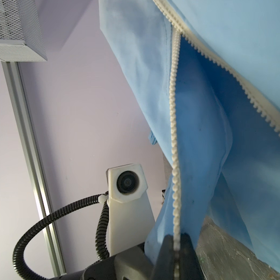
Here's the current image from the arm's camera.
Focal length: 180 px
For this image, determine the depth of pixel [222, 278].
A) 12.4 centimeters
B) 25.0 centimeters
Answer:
B) 25.0 centimeters
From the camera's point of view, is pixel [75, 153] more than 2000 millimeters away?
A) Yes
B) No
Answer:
B) No
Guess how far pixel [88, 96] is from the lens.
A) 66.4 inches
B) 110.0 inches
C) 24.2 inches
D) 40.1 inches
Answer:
C) 24.2 inches
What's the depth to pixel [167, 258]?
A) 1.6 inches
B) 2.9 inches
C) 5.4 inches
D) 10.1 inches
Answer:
B) 2.9 inches
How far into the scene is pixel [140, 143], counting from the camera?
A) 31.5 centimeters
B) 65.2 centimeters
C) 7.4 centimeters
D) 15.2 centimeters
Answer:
B) 65.2 centimeters
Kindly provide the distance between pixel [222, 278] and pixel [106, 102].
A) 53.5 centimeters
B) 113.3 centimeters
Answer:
A) 53.5 centimeters
